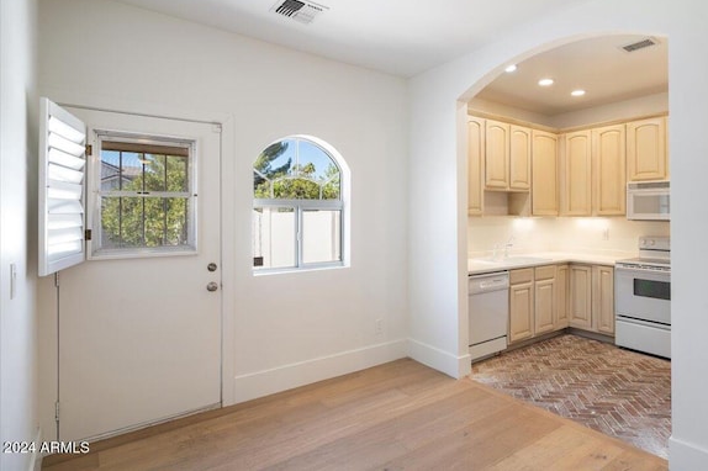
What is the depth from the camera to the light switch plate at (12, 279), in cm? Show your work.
Edges: (13, 263), (13, 298)
Actual size across the line of sight ≈ 14.4 cm
Apparent size = 298 − 263 = 35 px
Focal length ≈ 400 px
Depth = focal length × actual size ÷ apparent size = 400 × 14.4 ÷ 35 = 164.6 cm
